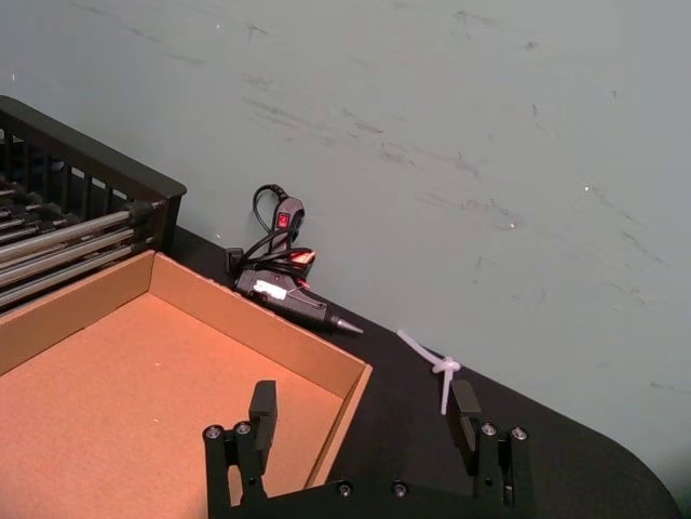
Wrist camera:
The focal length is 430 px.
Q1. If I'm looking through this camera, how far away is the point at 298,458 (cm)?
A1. 27.3 centimetres

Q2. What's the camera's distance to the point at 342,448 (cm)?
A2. 29.4 centimetres

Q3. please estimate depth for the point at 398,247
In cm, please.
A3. 40.1 centimetres

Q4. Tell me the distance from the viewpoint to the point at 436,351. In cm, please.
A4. 43.2 centimetres

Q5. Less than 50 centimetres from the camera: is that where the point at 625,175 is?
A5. yes

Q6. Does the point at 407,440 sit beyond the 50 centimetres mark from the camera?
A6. no

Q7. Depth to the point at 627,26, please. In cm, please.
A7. 28.8 centimetres

